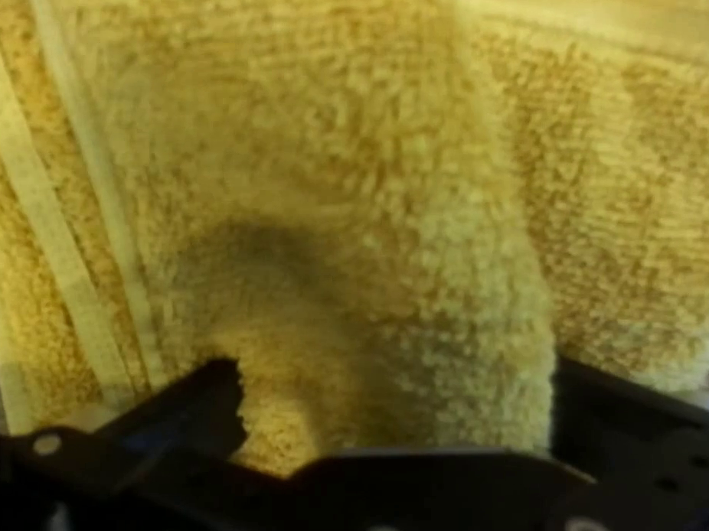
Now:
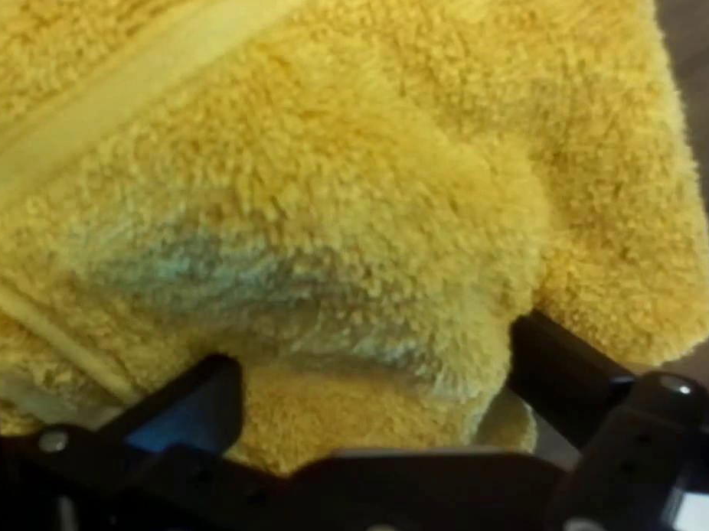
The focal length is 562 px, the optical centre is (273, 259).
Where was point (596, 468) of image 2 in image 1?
on the gripper
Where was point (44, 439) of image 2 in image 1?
on the gripper
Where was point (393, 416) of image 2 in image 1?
out of view
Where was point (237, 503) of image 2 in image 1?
on the gripper
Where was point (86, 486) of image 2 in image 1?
on the gripper
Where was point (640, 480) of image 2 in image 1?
on the gripper
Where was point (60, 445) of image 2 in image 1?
on the gripper
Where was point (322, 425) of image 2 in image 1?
out of view
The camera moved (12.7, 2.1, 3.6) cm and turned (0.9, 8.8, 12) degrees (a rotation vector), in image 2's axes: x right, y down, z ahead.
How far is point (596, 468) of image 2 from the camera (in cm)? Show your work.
In image 1: it moves with the camera, so can't triangulate
Depth: about 8.0 cm
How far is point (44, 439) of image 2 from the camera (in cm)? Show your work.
In image 1: it moves with the camera, so can't triangulate
Depth: about 9.7 cm
